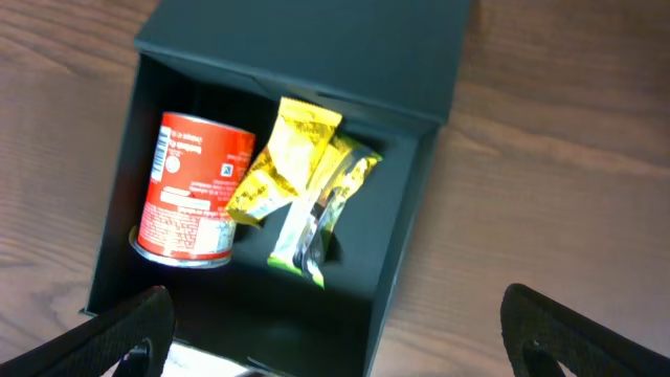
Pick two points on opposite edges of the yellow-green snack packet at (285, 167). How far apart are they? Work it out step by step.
Real size ≈ 4.1 cm
Edge pixels: (261, 154), (308, 179)
Size in pixels = √((308 − 261)² + (179 − 154)²) = 53 px
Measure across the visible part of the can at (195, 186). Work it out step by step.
Real size ≈ 9.9 cm
Edge pixels: (175, 265), (213, 122)
Size in pixels = √((213 − 175)² + (265 − 122)²) = 148 px
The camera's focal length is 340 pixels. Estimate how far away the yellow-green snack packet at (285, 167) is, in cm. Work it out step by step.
Distance = focal length × real size ÷ size in pixels = 340 × 4.1 ÷ 53 = 26.3 cm
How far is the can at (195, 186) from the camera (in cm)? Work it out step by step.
Distance = focal length × real size ÷ size in pixels = 340 × 9.9 ÷ 148 = 22.7 cm
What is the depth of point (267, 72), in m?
0.20
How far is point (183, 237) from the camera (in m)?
0.23
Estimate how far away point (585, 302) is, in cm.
26.8
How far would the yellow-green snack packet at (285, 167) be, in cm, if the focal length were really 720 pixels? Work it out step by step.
Distance = focal length × real size ÷ size in pixels = 720 × 4.1 ÷ 53 = 55.7 cm
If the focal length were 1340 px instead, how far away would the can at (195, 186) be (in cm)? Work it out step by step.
Distance = focal length × real size ÷ size in pixels = 1340 × 9.9 ÷ 148 = 89.6 cm
